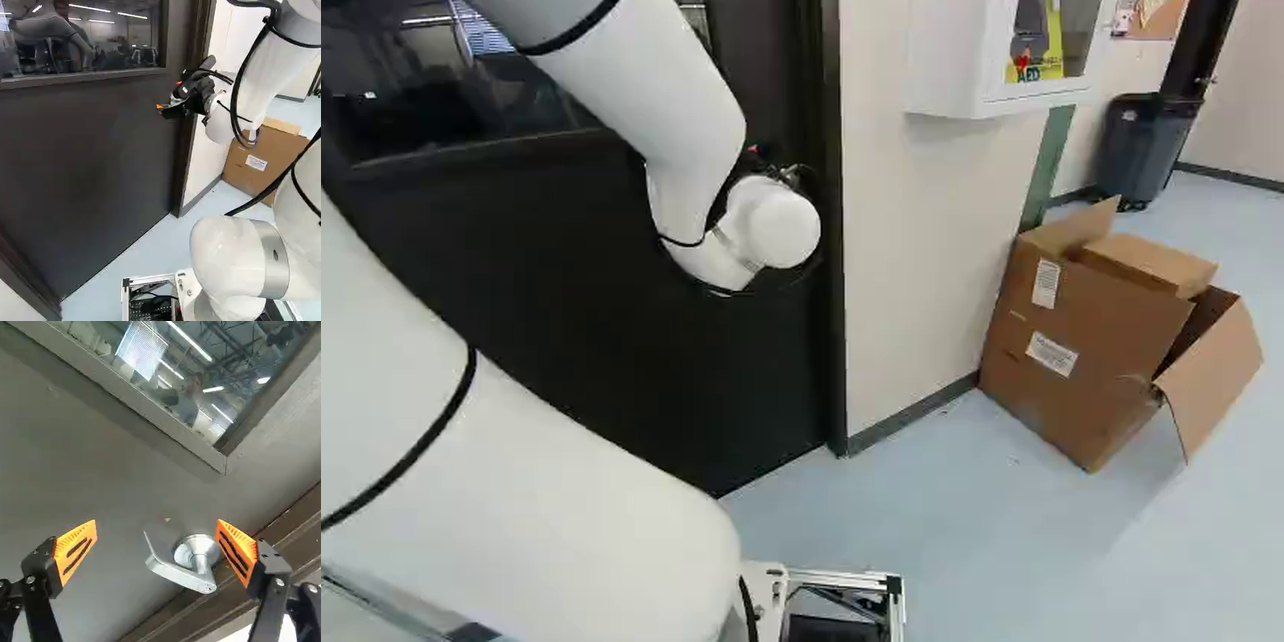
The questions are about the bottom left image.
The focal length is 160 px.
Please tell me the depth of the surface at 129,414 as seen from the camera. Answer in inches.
The estimated depth of the surface at 129,414 from the camera is 8.1 in.
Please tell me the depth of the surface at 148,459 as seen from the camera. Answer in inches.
The estimated depth of the surface at 148,459 from the camera is 9.1 in.
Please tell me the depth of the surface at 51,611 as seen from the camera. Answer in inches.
The estimated depth of the surface at 51,611 from the camera is 3.2 in.
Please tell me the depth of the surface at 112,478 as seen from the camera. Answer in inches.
The estimated depth of the surface at 112,478 from the camera is 9.5 in.
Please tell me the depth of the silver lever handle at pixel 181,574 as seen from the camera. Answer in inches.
The estimated depth of the silver lever handle at pixel 181,574 from the camera is 9.0 in.
